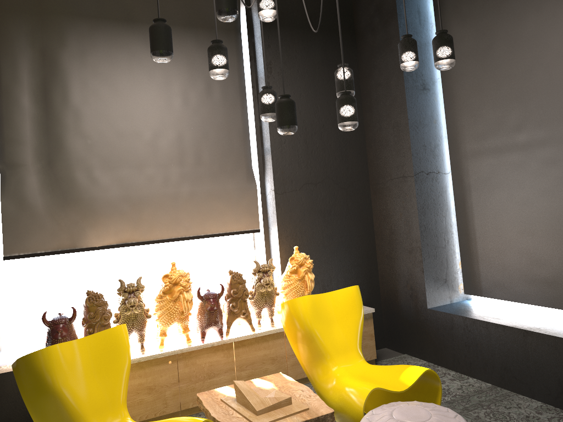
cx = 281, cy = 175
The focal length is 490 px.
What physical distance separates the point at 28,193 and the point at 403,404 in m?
3.15

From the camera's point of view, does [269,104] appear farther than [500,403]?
No

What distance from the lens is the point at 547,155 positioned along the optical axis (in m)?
3.75

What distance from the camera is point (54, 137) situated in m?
4.00

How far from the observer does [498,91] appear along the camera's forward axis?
13.5 feet

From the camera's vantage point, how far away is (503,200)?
13.5ft

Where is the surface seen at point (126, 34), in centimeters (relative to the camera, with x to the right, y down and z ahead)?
(-139, -127, 435)

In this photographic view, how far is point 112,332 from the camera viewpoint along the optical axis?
116 inches

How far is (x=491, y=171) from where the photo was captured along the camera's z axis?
4.22 m

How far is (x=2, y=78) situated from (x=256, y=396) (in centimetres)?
311

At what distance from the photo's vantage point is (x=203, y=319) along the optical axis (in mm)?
3769

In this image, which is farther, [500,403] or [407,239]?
[407,239]

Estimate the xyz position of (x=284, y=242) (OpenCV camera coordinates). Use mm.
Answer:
(29, 632, 4594)

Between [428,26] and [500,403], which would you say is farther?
[428,26]

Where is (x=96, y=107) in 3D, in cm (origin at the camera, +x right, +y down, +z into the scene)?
(-159, -58, 417)

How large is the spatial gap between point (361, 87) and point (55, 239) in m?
3.27

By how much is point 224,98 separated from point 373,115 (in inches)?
60.0

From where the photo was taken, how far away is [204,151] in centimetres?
457

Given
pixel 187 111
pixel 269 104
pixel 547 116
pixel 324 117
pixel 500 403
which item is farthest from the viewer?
pixel 324 117

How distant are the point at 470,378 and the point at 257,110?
3039 millimetres

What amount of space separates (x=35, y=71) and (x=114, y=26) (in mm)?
773

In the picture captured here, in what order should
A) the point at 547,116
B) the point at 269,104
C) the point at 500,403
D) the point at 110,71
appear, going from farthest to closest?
the point at 110,71, the point at 547,116, the point at 500,403, the point at 269,104

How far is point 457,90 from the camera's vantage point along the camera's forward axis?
4515 millimetres
